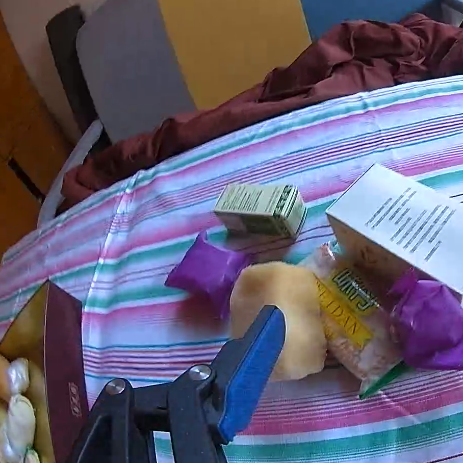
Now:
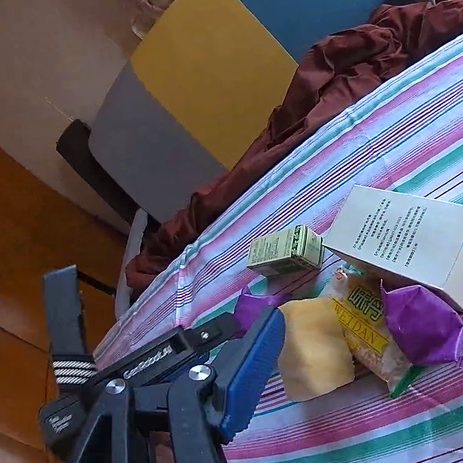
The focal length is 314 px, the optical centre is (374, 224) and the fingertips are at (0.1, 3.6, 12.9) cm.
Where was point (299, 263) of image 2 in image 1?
[276, 226]
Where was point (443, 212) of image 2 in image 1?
out of view
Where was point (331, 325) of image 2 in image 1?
[312, 302]
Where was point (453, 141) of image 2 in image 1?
out of view
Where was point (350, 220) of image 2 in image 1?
[366, 196]
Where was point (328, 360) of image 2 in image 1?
[306, 341]
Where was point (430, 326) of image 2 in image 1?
[444, 328]
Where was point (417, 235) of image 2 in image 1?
[441, 234]
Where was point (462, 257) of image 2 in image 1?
out of view
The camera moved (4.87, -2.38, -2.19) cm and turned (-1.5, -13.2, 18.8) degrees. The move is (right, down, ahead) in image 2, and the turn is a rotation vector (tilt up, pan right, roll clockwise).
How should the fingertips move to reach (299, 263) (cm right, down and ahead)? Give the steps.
Same point in image 1: (276, 226)
Lens distortion: small
With the camera's turn undone = (276, 226) rotated by (1.5, 13.2, -18.8) degrees = (354, 237)
Parallax in x = 354 - 299 = 55 px
Pixels from centre = 354 - 374 = -20 px
Depth = (focal length * move right - pixels from centre * move ahead) / parallax = (314 * 4.87 - (-20) * (-2.19)) / 55 = (1529.18 - 43.8) / 55 = 1485.38 / 55 = 27.0 cm
Right of the camera: about -6.7 cm
Down from the camera: about 3.5 cm
From the fingertips = (right, down, depth) - fingertips = (-6.7, 3.5, 27.0) - (0.1, 3.6, 12.9) = (-6.8, -0.1, 14.1) cm
Between the fingers? no
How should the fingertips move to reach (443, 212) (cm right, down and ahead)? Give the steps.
Same point in image 1: out of view, so can't triangulate
Depth: about 17.7 cm
Right of the camera = (x - centre x) * depth / focal length = (443 - 374) * 17.7 / 314 = 3.9 cm
Down from the camera = (y - centre y) * depth / focal length = (212 - 224) * 17.7 / 314 = -0.7 cm
From the fingertips = (right, down, depth) - fingertips = (3.9, -0.7, 17.7) - (0.1, 3.6, 12.9) = (3.8, -4.3, 4.8) cm
Between the fingers? no
